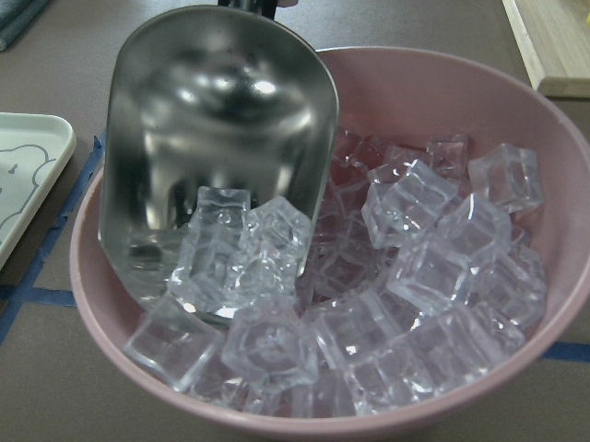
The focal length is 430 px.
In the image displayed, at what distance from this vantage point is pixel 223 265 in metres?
0.174

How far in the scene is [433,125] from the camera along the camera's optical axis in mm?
235

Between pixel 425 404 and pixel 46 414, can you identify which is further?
pixel 46 414

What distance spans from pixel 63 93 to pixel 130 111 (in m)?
0.242

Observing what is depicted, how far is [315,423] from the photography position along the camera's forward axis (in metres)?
0.125

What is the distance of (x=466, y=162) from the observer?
0.225m

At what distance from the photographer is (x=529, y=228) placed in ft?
0.635

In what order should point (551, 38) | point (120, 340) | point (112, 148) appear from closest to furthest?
point (120, 340), point (112, 148), point (551, 38)

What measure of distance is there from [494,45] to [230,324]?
36.9 cm

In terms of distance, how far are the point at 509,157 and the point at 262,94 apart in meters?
0.120

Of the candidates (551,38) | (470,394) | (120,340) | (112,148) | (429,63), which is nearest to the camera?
(470,394)

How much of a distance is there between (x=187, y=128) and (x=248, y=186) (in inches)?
1.53

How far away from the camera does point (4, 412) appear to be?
8.68 inches

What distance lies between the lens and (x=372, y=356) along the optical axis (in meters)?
0.159

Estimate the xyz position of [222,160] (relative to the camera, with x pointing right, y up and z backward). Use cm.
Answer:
(-3.5, 3.0, -20.4)

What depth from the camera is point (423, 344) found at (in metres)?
0.158

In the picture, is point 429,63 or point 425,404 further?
point 429,63

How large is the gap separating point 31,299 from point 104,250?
12.3cm

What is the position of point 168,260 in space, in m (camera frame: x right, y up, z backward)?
(-0.055, -0.016, -0.186)

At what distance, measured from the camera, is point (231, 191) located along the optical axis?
0.195 meters

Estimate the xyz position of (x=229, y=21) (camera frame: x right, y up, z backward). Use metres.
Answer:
(-0.030, 0.093, -0.197)

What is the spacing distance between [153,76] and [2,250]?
16.2 centimetres

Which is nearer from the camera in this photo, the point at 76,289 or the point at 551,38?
the point at 76,289
